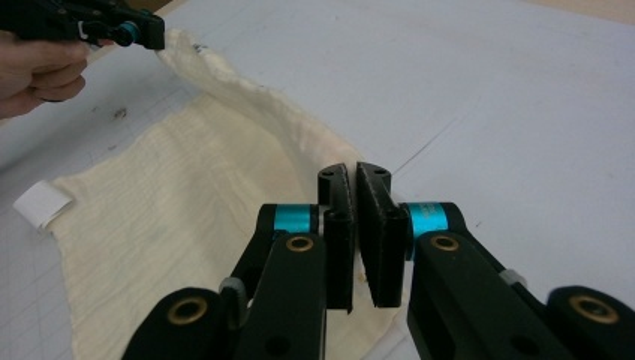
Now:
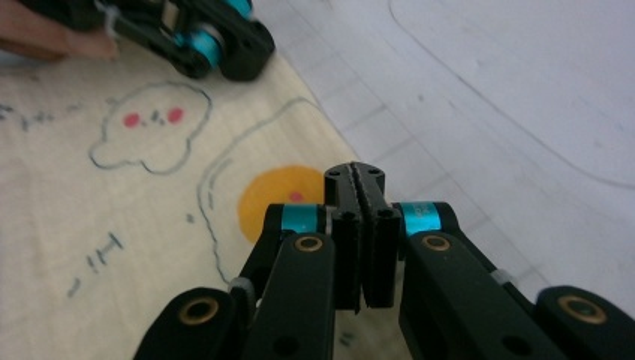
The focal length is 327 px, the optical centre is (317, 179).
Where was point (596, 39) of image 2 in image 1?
[355, 119]
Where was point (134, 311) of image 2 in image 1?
[131, 297]
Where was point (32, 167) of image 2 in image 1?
[71, 237]
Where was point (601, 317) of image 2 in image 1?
on the gripper
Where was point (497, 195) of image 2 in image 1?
hidden
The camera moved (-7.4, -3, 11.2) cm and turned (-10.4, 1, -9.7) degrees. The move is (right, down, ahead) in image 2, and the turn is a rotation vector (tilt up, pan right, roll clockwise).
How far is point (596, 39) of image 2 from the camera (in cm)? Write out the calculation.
Same point in image 1: (355, 119)
Lens distortion: small
Without the rotation = (355, 119) rotated by (10.4, -1, 9.7) degrees = (366, 63)
Disparity in x = 366 - 596 = -230 px
Pixels from centre = 366 - 317 = 49 px
Depth = (focal length * move right - pixels from centre * move ahead) / disparity = (327 * (-7.4) - 49 * 11.2) / (-230) = (-2419.8 - 548.8) / (-230) = -2968.6 / (-230) = 12.9 cm
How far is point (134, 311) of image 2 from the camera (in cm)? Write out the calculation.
Same point in image 1: (131, 297)
Lens distortion: small
Without the rotation = (131, 297) rotated by (10.4, -1, 9.7) degrees = (119, 203)
Disparity in y = 203 - 311 = -108 px
Pixels from centre = 203 - 179 = 24 px
Depth = (focal length * move down - pixels from centre * move ahead) / disparity = (327 * (-3) - 24 * 11.2) / (-108) = (-981 - 268.8) / (-108) = -1249.8 / (-108) = 11.6 cm
